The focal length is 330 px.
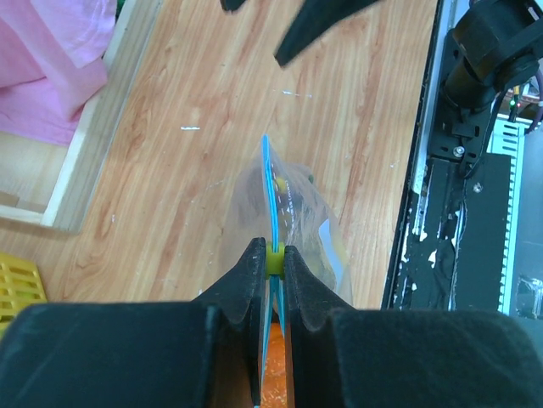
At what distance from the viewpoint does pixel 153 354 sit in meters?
0.03

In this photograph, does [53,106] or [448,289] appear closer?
[448,289]

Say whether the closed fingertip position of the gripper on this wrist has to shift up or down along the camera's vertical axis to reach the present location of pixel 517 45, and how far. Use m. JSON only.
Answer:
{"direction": "up", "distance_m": 0.170}

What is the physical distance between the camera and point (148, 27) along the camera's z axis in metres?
0.49

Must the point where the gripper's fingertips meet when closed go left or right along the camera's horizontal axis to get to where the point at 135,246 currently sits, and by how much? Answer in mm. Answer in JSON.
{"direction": "left", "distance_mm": 178}

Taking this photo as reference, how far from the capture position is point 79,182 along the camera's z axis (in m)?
0.41

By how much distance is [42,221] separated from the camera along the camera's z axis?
37.6 cm

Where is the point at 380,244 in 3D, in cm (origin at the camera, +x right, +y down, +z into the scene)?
(12.6, 4.5, 40.3)

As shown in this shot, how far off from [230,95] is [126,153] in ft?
0.53

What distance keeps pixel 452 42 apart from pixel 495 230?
0.27 meters

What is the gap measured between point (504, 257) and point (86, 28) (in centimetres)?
48.6

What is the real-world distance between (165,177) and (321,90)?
24.2cm

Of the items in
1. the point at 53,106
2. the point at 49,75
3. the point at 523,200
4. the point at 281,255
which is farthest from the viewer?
the point at 53,106

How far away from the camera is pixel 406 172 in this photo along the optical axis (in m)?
0.43

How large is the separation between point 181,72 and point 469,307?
48.5cm

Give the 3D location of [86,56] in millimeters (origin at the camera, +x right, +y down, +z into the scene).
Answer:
(-163, -129, 281)

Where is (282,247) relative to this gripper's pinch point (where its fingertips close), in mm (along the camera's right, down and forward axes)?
(3, -3, -19)

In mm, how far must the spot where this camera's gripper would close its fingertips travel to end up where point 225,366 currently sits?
110

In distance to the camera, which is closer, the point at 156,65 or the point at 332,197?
the point at 332,197

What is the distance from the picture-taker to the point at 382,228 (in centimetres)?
40.8

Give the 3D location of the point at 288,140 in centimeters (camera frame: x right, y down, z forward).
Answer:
(1.5, -8.8, 44.3)

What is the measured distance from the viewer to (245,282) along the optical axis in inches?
3.67

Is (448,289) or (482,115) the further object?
(482,115)

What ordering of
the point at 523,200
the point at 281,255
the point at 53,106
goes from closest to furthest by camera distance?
the point at 281,255
the point at 523,200
the point at 53,106

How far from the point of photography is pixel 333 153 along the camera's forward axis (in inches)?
17.14

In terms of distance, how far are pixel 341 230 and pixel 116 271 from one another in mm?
284

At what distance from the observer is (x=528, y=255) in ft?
1.28
